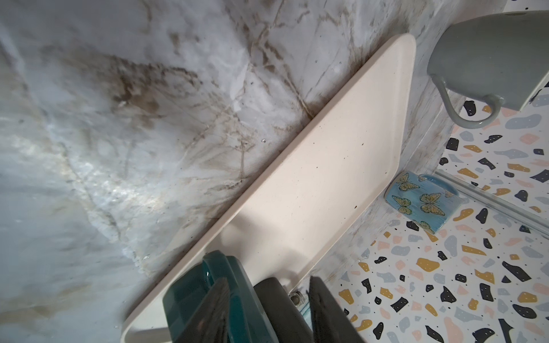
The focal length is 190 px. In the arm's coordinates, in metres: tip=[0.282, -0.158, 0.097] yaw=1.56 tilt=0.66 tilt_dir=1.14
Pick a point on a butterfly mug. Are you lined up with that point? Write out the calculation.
Butterfly mug: pixel (422, 197)
Going straight down, the gripper lands at: (207, 185)
Offset right in the image ≈ 0.383 m
Offset up in the image ≈ -0.184 m
Image right, in the arm's axes = (cos(yaw), sin(yaw)) = (cos(1.56), sin(1.56)) = (0.011, 1.000)
Image up, in the arm's axes = (-sin(yaw), cos(yaw)) = (-1.000, 0.011)
Move = offset right × image right + offset up × image up = 0.383 × (0.011, 1.000) + (-0.184) × (-1.000, 0.011) = (0.188, 0.381) m
Target = tip + move = (0.282, -0.158) + (0.188, 0.381) = (0.470, 0.223) m
Length of the move = √(0.188² + 0.381²) = 0.425 m
Lined up (within 0.02 m)? 0.425 ≥ 0.02, so no
